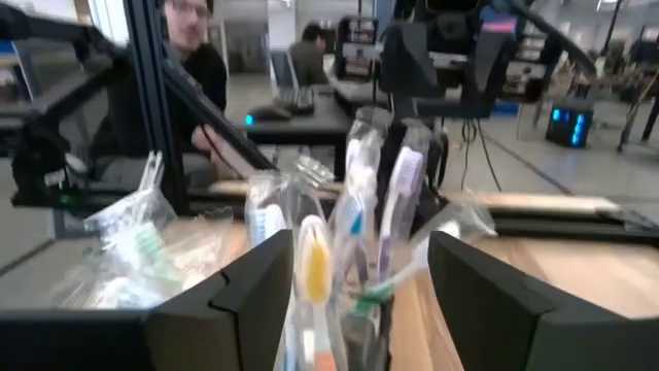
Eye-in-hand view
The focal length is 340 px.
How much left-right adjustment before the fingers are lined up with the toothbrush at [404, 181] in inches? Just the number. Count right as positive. +1.6
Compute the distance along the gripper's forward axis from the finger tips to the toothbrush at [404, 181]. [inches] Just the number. 4.7
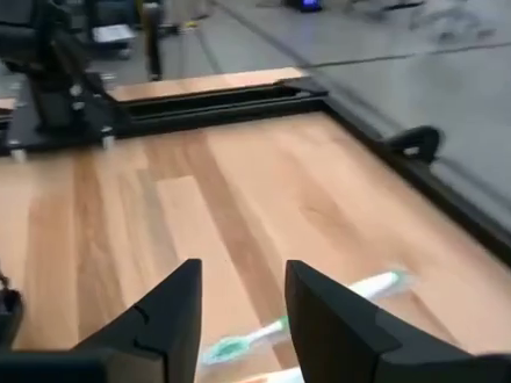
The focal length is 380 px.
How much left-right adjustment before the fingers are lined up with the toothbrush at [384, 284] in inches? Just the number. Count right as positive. +5.3
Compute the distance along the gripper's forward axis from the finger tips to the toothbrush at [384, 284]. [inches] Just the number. 6.7
